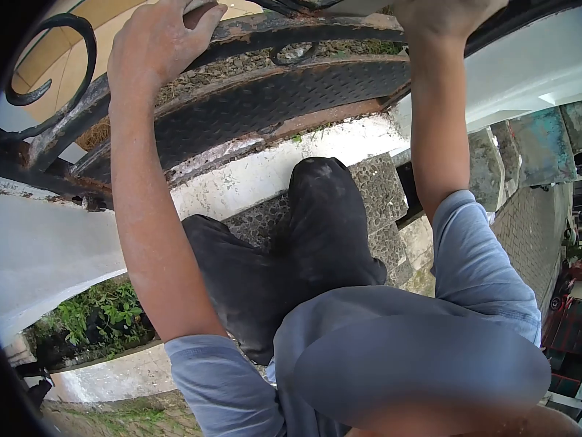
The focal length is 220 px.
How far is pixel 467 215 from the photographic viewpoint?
0.207m

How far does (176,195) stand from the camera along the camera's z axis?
21.32 inches

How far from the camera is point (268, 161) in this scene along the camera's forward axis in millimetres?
598

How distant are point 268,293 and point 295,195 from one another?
0.226 m

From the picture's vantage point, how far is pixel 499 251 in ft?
0.577

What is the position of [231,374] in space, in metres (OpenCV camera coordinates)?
(-0.061, 0.146, 0.168)

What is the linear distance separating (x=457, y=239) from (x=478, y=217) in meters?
0.041

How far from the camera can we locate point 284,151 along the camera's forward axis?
610mm

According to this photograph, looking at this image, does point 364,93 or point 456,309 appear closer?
point 456,309

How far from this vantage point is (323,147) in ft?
2.087

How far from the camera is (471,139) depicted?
1.327 m

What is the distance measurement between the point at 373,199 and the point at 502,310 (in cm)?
66.6

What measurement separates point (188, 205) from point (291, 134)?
34.8 centimetres

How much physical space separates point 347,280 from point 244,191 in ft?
1.121

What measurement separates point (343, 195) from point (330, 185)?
0.038 m

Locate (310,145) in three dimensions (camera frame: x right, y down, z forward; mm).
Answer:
(54, -212, 626)

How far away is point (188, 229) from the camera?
0.440m

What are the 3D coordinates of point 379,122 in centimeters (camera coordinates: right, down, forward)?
(30.2, -33.9, 68.3)

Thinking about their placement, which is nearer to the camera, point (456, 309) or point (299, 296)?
point (456, 309)

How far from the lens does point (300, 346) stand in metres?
0.294
